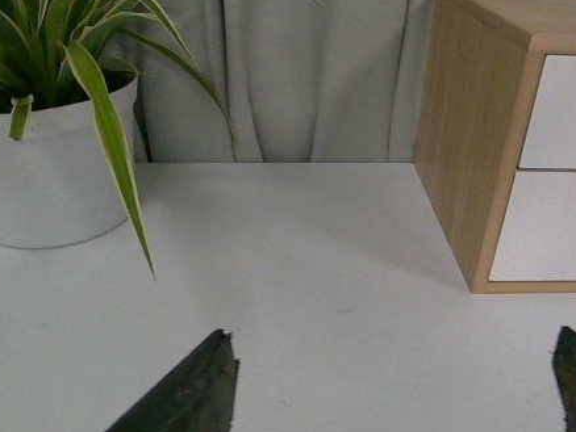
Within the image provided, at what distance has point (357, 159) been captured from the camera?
0.66 meters

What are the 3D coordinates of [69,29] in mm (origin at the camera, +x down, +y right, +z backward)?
(-141, -165, -423)

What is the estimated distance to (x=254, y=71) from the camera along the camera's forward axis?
58.5 centimetres

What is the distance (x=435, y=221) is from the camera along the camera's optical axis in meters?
0.54

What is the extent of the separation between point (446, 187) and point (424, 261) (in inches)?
3.31

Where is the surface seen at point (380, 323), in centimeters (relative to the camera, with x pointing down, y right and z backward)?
(8.4, 7.3, -40.1)

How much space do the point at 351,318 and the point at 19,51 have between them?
12.49 inches

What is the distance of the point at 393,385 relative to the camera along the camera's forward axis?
345 mm

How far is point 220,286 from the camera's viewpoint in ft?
1.46

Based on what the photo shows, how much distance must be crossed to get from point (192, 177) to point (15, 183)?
21.7 cm

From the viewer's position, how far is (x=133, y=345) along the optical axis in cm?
38.6

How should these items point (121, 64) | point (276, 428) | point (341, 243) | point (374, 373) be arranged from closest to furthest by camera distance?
1. point (276, 428)
2. point (374, 373)
3. point (341, 243)
4. point (121, 64)

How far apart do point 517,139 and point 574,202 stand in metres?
0.07

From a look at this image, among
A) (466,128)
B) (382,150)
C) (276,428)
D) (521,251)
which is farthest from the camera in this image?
(382,150)

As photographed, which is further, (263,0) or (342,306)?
(263,0)

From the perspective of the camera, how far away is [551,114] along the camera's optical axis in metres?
0.34

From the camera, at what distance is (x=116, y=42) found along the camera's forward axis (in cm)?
57.7

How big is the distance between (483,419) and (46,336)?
1.030 feet

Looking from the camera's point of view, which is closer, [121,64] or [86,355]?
[86,355]

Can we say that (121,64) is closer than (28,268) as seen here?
No

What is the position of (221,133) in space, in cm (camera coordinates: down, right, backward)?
(-9.7, -7.7, -63.9)

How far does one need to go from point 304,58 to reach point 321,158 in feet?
0.42

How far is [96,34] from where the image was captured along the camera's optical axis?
0.38 m
